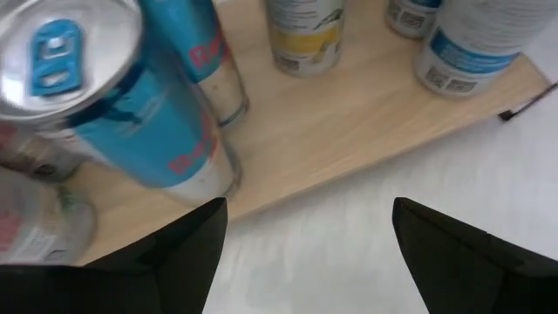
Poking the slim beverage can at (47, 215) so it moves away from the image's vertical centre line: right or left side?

right

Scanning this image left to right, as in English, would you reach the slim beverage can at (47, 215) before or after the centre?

before

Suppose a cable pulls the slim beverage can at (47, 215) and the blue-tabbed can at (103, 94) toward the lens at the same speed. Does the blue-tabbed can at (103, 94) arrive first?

yes

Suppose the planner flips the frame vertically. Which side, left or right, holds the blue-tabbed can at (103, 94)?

left

